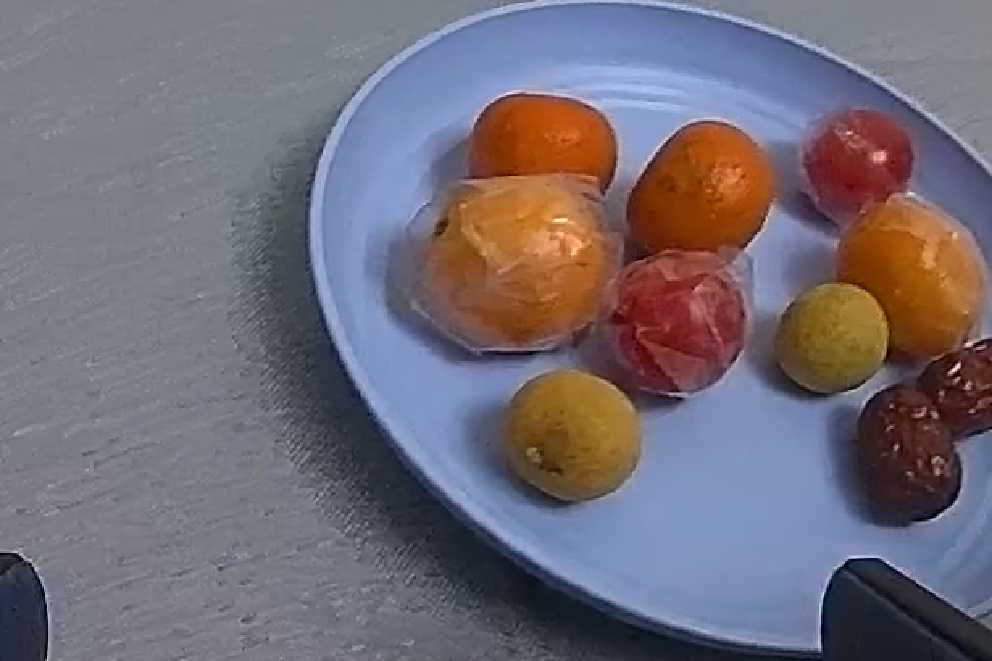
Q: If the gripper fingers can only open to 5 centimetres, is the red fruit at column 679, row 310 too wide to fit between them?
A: No.
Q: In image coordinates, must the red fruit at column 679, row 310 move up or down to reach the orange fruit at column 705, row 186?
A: up
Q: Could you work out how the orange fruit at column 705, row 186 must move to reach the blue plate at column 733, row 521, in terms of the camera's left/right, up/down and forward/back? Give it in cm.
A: right: 0.1, down: 7.4 and back: 2.7
